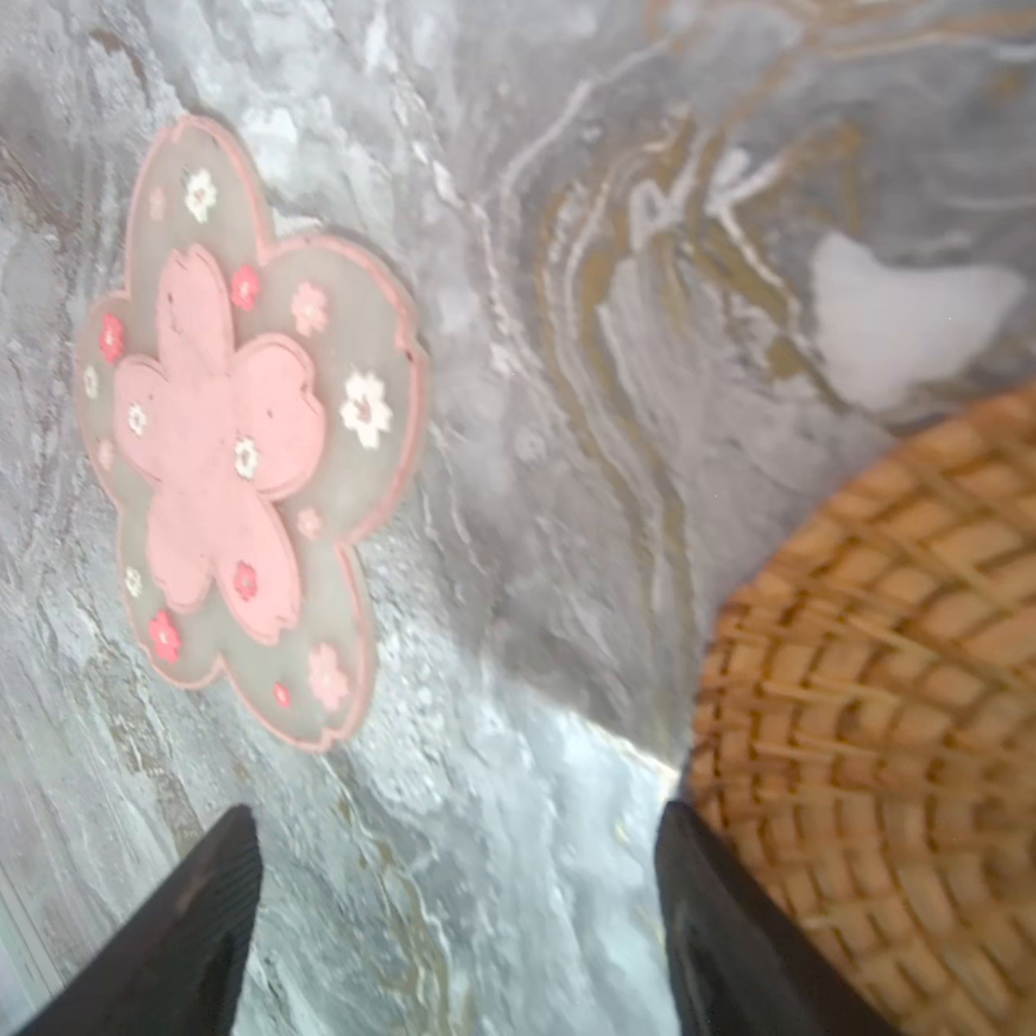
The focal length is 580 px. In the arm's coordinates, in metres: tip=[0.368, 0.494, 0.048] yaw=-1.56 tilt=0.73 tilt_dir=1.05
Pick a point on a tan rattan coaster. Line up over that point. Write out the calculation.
Tan rattan coaster: pixel (1009, 700)
Where the gripper would land: (525, 765)
Error right in the picture: about 0.066 m
Error up in the picture: about 0.033 m
Picture right, in the arm's axes = (cos(yaw), sin(yaw)) = (cos(-1.56), sin(-1.56)) = (0.011, -1.000)
Picture up, in the arm's axes = (-sin(yaw), cos(yaw)) = (1.000, 0.011)
Move = error right * picture right + error up * picture up = 0.066 * (0.011, -1.000) + 0.033 * (1.000, 0.011) = (0.034, -0.066) m
New position = tip + move = (0.368, 0.494) + (0.034, -0.066) = (0.402, 0.428) m
Length of the move = sqrt(0.034^2 + (-0.066)^2) = 0.074 m
Already lined up (within 0.02 m)? 0.074 >= 0.02, so no
